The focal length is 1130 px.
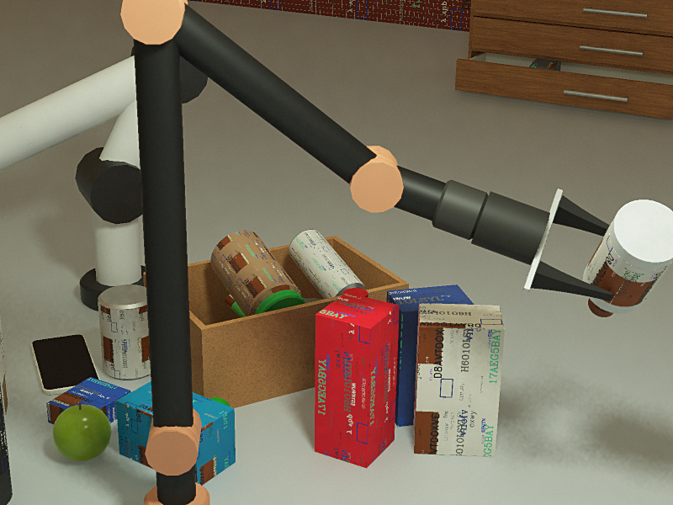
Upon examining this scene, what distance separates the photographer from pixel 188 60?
3.341 ft

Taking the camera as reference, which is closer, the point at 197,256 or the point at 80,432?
the point at 80,432

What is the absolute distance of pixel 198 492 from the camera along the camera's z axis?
3.922 feet

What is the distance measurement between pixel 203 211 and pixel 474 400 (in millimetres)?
930

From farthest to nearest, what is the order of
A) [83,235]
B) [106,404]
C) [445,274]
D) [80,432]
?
[83,235]
[445,274]
[106,404]
[80,432]

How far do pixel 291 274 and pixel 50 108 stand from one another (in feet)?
1.378

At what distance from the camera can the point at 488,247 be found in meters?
1.117

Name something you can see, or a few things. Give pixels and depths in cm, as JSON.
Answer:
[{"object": "phone", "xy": [62, 363], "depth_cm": 151.9}, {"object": "jar", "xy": [253, 274], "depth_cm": 145.3}, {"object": "can", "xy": [124, 332], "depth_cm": 146.3}, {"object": "box", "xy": [356, 378], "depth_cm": 127.0}]

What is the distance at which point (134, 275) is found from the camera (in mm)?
1702

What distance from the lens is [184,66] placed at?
63.01 inches

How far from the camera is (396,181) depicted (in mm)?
1114

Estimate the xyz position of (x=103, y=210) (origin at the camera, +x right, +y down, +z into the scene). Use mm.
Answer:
(-337, -60, 1625)

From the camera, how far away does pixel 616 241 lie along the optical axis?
104.0 cm

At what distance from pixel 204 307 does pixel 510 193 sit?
2.801 ft

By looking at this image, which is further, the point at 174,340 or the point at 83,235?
the point at 83,235

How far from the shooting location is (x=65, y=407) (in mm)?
1369

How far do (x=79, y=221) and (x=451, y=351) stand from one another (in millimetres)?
983

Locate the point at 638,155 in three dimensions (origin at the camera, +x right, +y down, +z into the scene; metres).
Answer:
(0.664, -0.214, 2.476)
